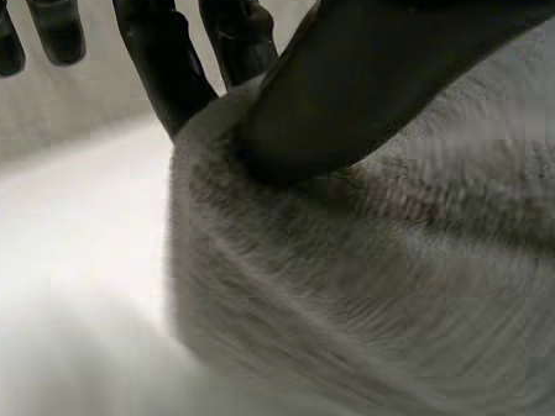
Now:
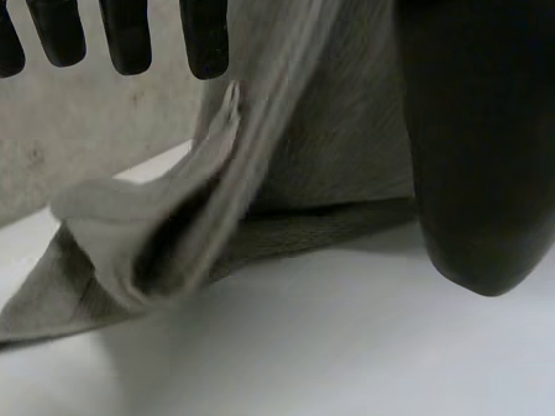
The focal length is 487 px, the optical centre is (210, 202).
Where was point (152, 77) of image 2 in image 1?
out of view
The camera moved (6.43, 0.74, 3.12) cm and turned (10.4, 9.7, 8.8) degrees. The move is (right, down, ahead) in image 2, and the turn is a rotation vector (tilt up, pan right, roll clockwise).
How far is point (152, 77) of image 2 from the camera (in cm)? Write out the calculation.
Match in image 1: out of view, so can't triangulate
Depth by eye ≈ 82.8 cm
